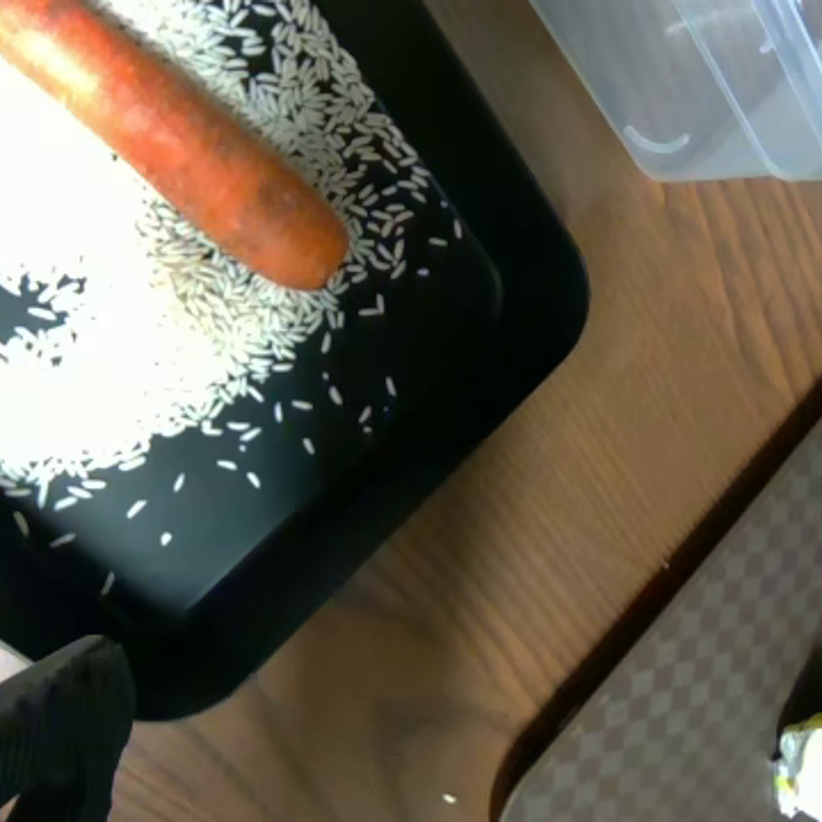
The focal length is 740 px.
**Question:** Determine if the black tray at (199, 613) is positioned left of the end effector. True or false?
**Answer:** true

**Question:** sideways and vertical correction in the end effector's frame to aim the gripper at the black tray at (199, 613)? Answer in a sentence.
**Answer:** It's 8.8 centimeters to the left and 8.6 centimeters down in the gripper's frame.

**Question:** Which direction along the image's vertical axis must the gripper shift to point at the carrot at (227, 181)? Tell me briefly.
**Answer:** Camera frame says up.

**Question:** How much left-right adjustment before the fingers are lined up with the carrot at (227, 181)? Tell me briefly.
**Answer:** Around 6.5 centimeters to the left.

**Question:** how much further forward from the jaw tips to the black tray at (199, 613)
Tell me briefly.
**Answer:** Around 10.9 centimeters to go.

